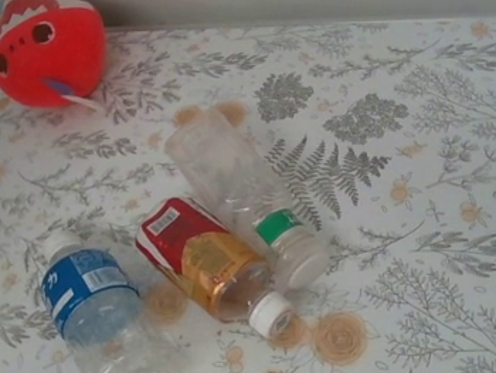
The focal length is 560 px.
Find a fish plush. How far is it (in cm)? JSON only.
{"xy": [48, 53], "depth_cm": 55.0}
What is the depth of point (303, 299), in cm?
42.9
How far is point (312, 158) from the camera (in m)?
0.499
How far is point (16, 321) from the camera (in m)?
0.483
